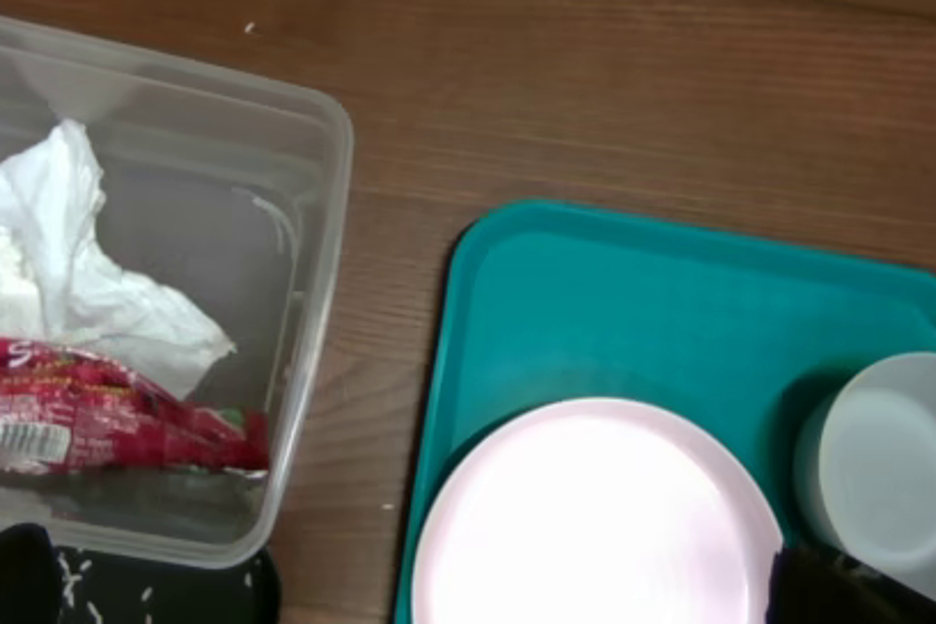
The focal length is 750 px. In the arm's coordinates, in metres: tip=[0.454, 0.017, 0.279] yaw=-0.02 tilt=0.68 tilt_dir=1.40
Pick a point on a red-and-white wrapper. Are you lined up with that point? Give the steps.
Red-and-white wrapper: at (72, 414)
Where the gripper would land if lowered vertically: (342, 490)
Gap right in the picture ≈ -0.121 m
Gap up in the picture ≈ 0.033 m
Picture right, in the arm's axes = (cos(yaw), sin(yaw)) = (cos(-0.02), sin(-0.02)) = (1.000, -0.020)
Picture up, in the arm's axes = (-sin(yaw), cos(yaw)) = (0.020, 1.000)
Move = gap right · picture right + gap up · picture up = -0.121 · (1.000, -0.020) + 0.033 · (0.020, 1.000) = (-0.120, 0.035) m
Goal = tip + move = (0.454, 0.017) + (-0.120, 0.035) = (0.334, 0.052) m
Length of the move = √((-0.120)² + 0.035²) = 0.125 m
Lined up (within 0.02 m)? 0.125 ≥ 0.02, so no
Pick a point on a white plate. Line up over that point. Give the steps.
White plate: at (602, 537)
Where the gripper would land if lowered vertically: (342, 490)
Gap right in the picture ≈ 0.130 m
Gap up in the picture ≈ -0.022 m
Picture right, in the arm's axes = (cos(yaw), sin(yaw)) = (cos(-0.02), sin(-0.02)) = (1.000, -0.020)
Picture up, in the arm's axes = (-sin(yaw), cos(yaw)) = (0.020, 1.000)
Move = gap right · picture right + gap up · picture up = 0.130 · (1.000, -0.020) + (-0.022) · (0.020, 1.000) = (0.130, -0.025) m
Goal = tip + move = (0.454, 0.017) + (0.130, -0.025) = (0.584, -0.008) m
Length of the move = √(0.130² + (-0.025)²) = 0.132 m
Lined up before the move (within 0.02 m)? 0.132 ≥ 0.02, so no
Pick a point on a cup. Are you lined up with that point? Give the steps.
Cup: at (927, 473)
Where the gripper would land if lowered vertically: (342, 490)
Gap right in the picture ≈ 0.311 m
Gap up in the picture ≈ 0.010 m
Picture right, in the arm's axes = (cos(yaw), sin(yaw)) = (cos(-0.02), sin(-0.02)) = (1.000, -0.020)
Picture up, in the arm's axes = (-sin(yaw), cos(yaw)) = (0.020, 1.000)
Move = gap right · picture right + gap up · picture up = 0.311 · (1.000, -0.020) + 0.010 · (0.020, 1.000) = (0.311, 0.004) m
Goal = tip + move = (0.454, 0.017) + (0.311, 0.004) = (0.765, 0.021) m
Length of the move = √(0.311² + 0.004²) = 0.311 m
Lined up (within 0.02 m)? 0.311 ≥ 0.02, so no
